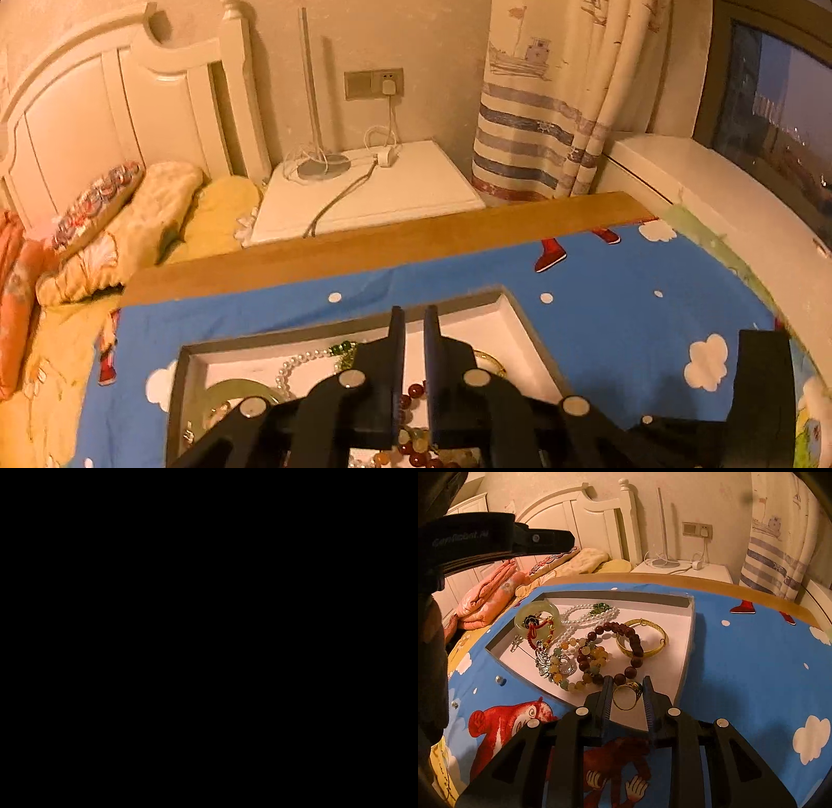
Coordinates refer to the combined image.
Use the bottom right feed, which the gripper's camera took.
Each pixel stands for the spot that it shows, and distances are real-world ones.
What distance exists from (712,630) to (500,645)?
0.34 m

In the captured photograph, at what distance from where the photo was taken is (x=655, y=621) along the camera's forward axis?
0.693 ft

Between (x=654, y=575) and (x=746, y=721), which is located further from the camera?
(x=654, y=575)

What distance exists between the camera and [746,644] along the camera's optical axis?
0.16 m

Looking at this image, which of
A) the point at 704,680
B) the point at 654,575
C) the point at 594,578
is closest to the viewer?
the point at 704,680

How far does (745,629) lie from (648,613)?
14.2 centimetres

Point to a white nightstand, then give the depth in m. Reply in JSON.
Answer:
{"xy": [702, 570], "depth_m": 0.686}

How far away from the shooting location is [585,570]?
813 millimetres

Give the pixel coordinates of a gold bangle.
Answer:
(660, 637)

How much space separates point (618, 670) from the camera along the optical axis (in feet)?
0.54

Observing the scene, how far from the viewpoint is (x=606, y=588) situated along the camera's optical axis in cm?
29.6

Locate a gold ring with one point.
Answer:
[626, 695]

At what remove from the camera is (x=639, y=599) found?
0.22 m

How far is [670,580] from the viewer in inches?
11.77

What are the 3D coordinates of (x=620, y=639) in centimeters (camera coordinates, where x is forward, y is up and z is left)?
(18.7, 0.5, 0.7)

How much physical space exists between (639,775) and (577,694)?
0.10 meters

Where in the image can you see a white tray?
[686, 637]

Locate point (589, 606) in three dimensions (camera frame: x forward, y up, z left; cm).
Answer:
(26.1, 6.2, 6.2)

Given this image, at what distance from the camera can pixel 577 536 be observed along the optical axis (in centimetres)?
93.5

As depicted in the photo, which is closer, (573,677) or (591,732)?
(591,732)

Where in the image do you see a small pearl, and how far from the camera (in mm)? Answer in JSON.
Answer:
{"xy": [499, 679], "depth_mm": 169}

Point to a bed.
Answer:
(490,601)

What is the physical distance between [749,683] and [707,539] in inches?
35.35
